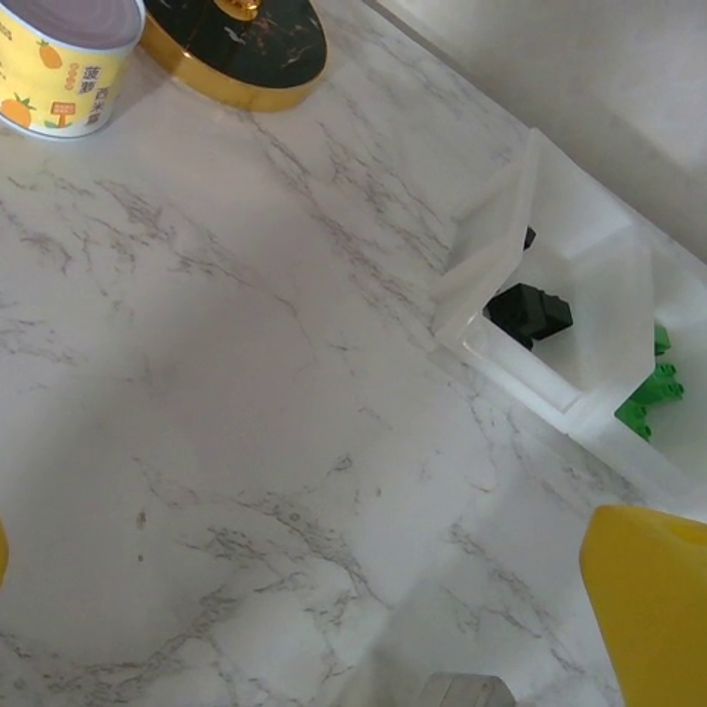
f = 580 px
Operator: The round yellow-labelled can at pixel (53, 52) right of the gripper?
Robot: No.
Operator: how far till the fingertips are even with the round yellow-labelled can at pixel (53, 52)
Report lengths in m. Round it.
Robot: 0.22m.
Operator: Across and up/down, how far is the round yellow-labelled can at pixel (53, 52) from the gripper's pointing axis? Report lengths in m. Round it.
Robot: Left by 0.11m and up by 0.06m.
